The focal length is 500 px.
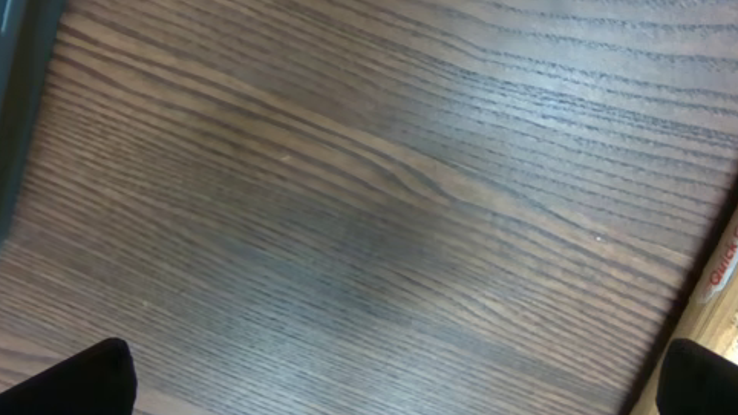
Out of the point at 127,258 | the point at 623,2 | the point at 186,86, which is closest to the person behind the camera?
the point at 623,2

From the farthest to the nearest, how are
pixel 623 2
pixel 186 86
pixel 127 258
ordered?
pixel 127 258 > pixel 186 86 > pixel 623 2

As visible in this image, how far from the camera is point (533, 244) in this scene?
22.4cm

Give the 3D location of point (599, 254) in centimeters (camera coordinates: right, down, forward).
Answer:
(10.5, 2.2, 22.3)

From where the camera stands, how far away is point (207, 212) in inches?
9.19

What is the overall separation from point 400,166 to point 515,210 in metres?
0.06

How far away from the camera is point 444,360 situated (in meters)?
0.24

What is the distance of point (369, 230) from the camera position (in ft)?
0.75

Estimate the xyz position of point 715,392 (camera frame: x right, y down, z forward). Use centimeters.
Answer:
(5.2, 2.8, 7.2)

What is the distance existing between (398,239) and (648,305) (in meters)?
0.12

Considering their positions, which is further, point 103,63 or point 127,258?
point 127,258

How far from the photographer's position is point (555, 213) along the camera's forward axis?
22.0cm

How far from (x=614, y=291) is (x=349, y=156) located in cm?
13.7

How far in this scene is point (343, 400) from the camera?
0.822ft

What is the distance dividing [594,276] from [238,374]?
0.18 meters

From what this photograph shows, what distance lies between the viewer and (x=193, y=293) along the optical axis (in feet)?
0.80

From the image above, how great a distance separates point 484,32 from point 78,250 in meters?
0.21

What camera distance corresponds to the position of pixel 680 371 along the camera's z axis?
79 mm

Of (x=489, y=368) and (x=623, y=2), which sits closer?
(x=623, y=2)

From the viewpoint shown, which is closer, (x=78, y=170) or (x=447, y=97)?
(x=447, y=97)

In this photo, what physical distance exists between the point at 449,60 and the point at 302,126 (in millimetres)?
70

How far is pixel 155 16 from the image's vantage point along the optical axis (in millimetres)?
215

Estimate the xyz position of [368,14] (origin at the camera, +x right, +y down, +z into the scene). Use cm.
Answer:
(0.0, -8.2, 20.7)
